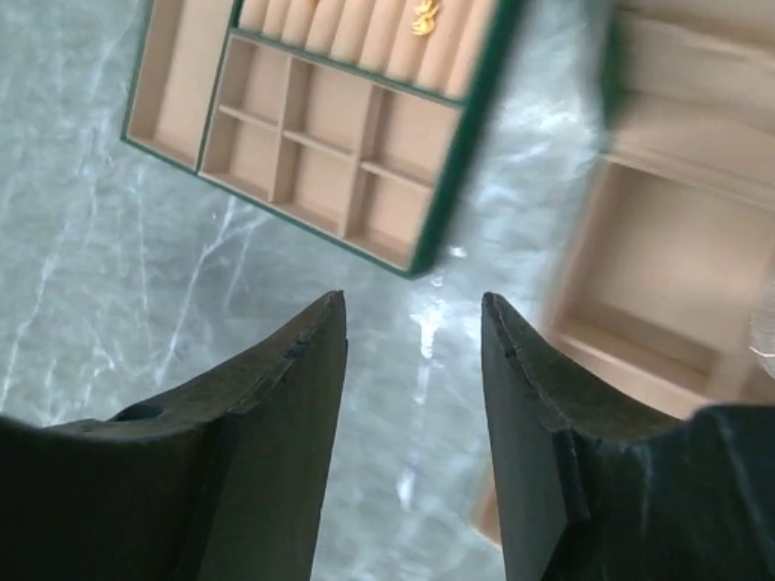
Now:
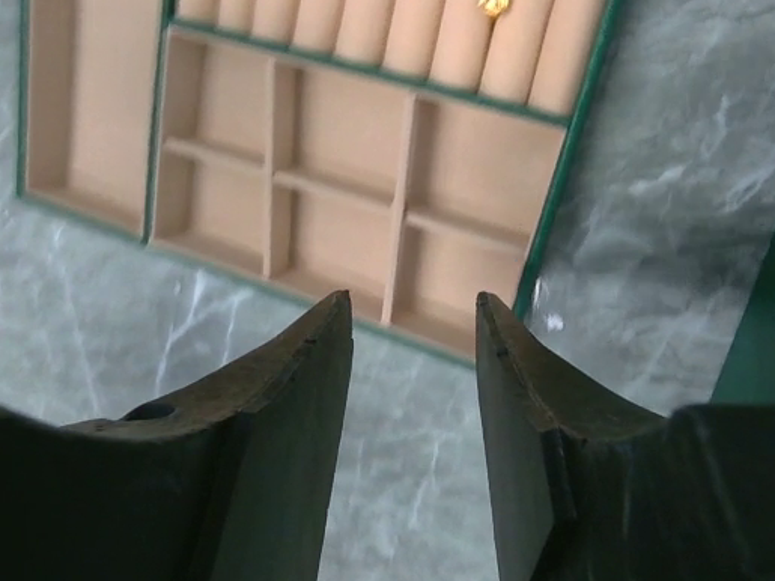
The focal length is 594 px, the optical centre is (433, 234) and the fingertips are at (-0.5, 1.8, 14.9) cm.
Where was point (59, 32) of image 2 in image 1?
[166, 35]
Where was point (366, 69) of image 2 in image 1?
[346, 65]
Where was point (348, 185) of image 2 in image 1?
[330, 143]
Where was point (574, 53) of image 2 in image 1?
[469, 62]
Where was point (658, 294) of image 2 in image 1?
[526, 235]
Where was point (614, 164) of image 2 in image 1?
[500, 142]
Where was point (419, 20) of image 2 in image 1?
[381, 37]
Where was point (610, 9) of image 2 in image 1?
[492, 37]
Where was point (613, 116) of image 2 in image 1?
[499, 108]
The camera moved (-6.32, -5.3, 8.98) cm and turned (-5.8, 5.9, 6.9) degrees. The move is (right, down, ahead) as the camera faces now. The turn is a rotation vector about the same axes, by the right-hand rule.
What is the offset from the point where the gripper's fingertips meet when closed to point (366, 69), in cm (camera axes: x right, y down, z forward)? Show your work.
In image 1: (346, 65)
Lens distortion: small
With the camera's turn undone = (346, 65) rotated by (5.8, -5.9, -6.9) degrees = (253, 10)
Parallax in x = 253 - 366 = -113 px
Pixels from centre = 253 - 433 = -180 px
Depth = (focal length * move right - pixels from centre * move ahead) / parallax = (594 * (-6.32) - (-180) * 8.98) / (-113) = (-3754.08 - (-1616.4)) / (-113) = -2137.68 / (-113) = 18.9 cm
Right of the camera = (x - centre x) * depth / focal length = (366 - 433) * 18.9 / 594 = -2.1 cm
Down from the camera = (y - centre y) * depth / focal length = (69 - 234) * 18.9 / 594 = -5.2 cm
From the fingertips = (right, down, depth) - fingertips = (-2.1, -5.2, 18.9) - (-0.5, 1.8, 14.9) = (-1.6, -7.0, 4.0) cm
Would closing now pinch that exact spot? no
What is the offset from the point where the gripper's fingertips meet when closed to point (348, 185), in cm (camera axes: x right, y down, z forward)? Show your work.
In image 1: (330, 143)
Lens distortion: small
With the camera's turn undone = (330, 143) rotated by (5.8, -5.9, -6.9) degrees = (248, 95)
Parallax in x = 248 - 348 = -100 px
Pixels from centre = 248 - 433 = -185 px
Depth = (focal length * move right - pixels from centre * move ahead) / parallax = (594 * (-6.32) - (-185) * 8.98) / (-100) = (-3754.08 - (-1661.3)) / (-100) = -2092.78 / (-100) = 20.9 cm
Right of the camera = (x - centre x) * depth / focal length = (348 - 433) * 20.9 / 594 = -3.0 cm
Down from the camera = (y - centre y) * depth / focal length = (185 - 234) * 20.9 / 594 = -1.7 cm
From the fingertips = (right, down, depth) - fingertips = (-3.0, -1.7, 20.9) - (-0.5, 1.8, 14.9) = (-2.5, -3.5, 6.0) cm
Would closing now pinch that exact spot? no
